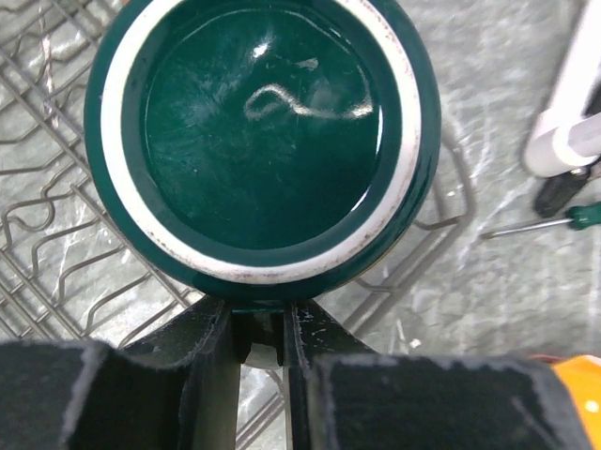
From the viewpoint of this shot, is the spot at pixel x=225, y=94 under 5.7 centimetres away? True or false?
False.
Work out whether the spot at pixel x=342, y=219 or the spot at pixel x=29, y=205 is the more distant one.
The spot at pixel x=29, y=205.
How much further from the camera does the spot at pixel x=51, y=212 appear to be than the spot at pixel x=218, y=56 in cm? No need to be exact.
Approx. 20 centimetres.
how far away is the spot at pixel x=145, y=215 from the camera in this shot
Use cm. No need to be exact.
Approx. 9 centimetres.
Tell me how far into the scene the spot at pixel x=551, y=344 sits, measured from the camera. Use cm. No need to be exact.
Approx. 32 centimetres.
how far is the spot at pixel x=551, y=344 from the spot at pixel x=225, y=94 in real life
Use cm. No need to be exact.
Approx. 34 centimetres.
